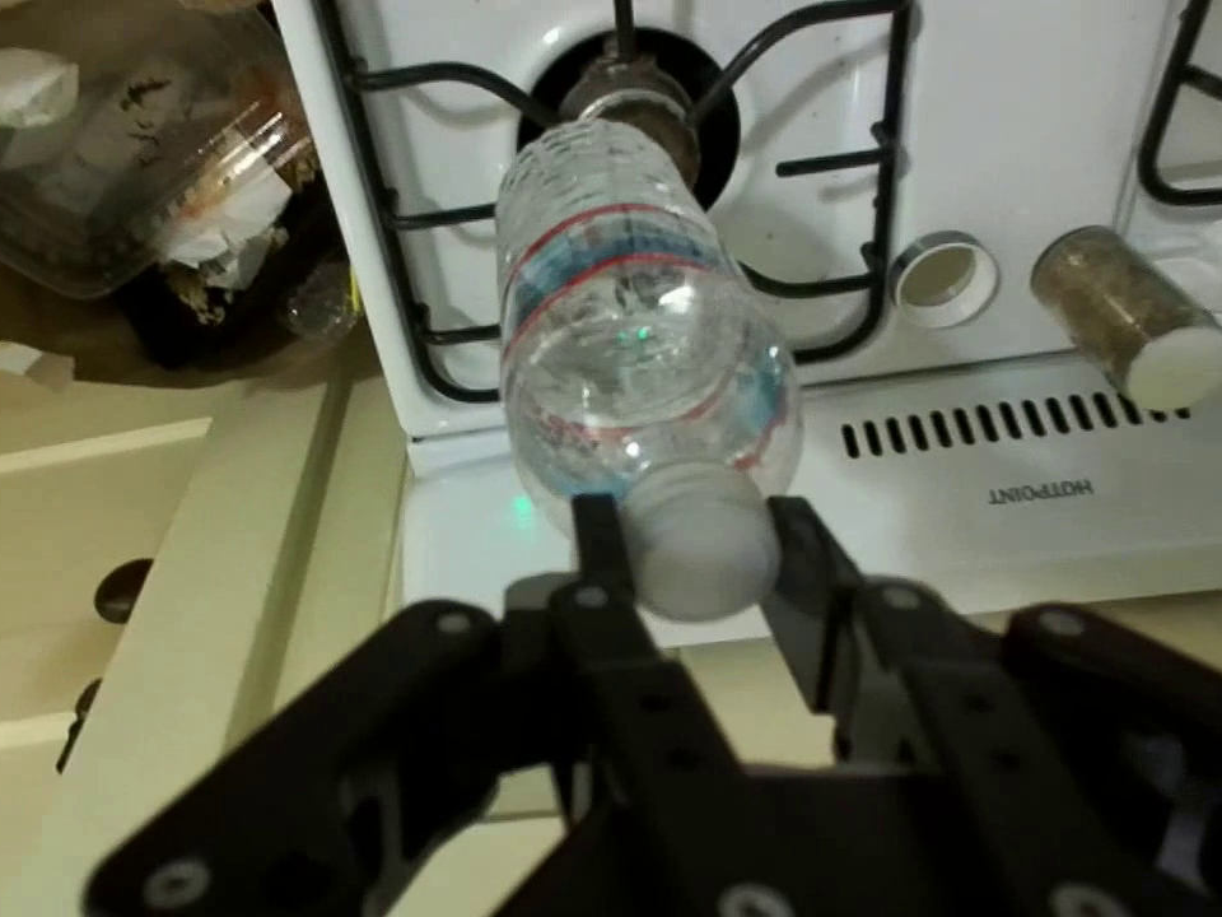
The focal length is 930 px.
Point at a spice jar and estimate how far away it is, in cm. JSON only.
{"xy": [1141, 329], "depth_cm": 37.4}
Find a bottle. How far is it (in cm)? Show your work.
Pixel: (648, 383)
Edge pixels: (502, 382), (790, 358)
Apparent size = sqrt((790 - 502)^2 + (382 - 358)^2) = 289 px
Real size: about 6.0 cm
Distance from the camera = focal length * real size / apparent size = 930 * 6.0 / 289 = 19.3 cm
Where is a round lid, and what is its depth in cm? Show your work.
Pixel: (705, 555)
Edge pixels: (686, 463), (717, 618)
Apparent size = sqrt((717 - 686)^2 + (618 - 463)^2) = 158 px
Real size: about 2.7 cm
Distance from the camera = focal length * real size / apparent size = 930 * 2.7 / 158 = 15.9 cm
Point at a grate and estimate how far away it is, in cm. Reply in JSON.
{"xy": [1073, 415], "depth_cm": 45.2}
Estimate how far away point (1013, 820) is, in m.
0.078
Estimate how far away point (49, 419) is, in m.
1.097
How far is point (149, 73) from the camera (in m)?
0.554
